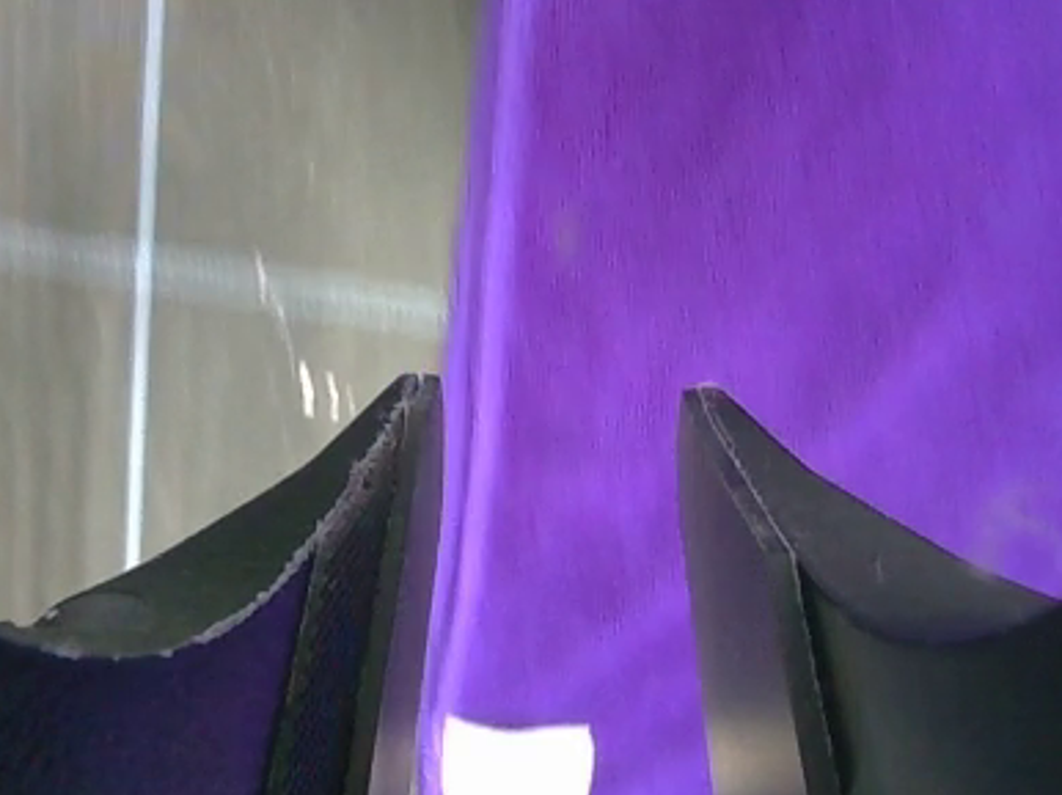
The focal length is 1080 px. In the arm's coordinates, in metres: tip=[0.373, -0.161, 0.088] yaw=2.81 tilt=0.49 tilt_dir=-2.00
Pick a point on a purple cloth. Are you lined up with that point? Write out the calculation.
Purple cloth: pixel (994, 122)
Spot straight below the gripper: (541, 235)
Error right in the picture ~ 0.088 m
Error up in the picture ~ 0.023 m
Picture right, in the arm's axes = (cos(yaw), sin(yaw)) = (cos(2.81), sin(2.81)) = (-0.946, 0.326)
Picture up, in the arm's axes = (-sin(yaw), cos(yaw)) = (-0.326, -0.946)
Move = error right * picture right + error up * picture up = 0.088 * (-0.946, 0.326) + 0.023 * (-0.326, -0.946) = (-0.091, 0.007) m
Goal = tip + move = (0.373, -0.161) + (-0.091, 0.007) = (0.282, -0.154) m
Length of the move = sqrt((-0.091)**2 + 0.007**2) = 0.091 m
Lined up (within 0.02 m)? 0.091 >= 0.02, so no
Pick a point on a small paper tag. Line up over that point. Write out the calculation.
Small paper tag: pixel (521, 779)
Spot straight below the gripper: (541, 235)
Error right in the picture ~ -0.006 m
Error up in the picture ~ -0.153 m
Picture right, in the arm's axes = (cos(yaw), sin(yaw)) = (cos(2.81), sin(2.81)) = (-0.946, 0.326)
Picture up, in the arm's axes = (-sin(yaw), cos(yaw)) = (-0.326, -0.946)
Move = error right * picture right + error up * picture up = -0.006 * (-0.946, 0.326) + (-0.153) * (-0.326, -0.946) = (0.056, 0.143) m
Goal = tip + move = (0.373, -0.161) + (0.056, 0.143) = (0.429, -0.018) m
Length of the move = sqrt(0.056**2 + 0.143**2) = 0.154 m
Lined up before moving (within 0.02 m)? 0.154 >= 0.02, so no
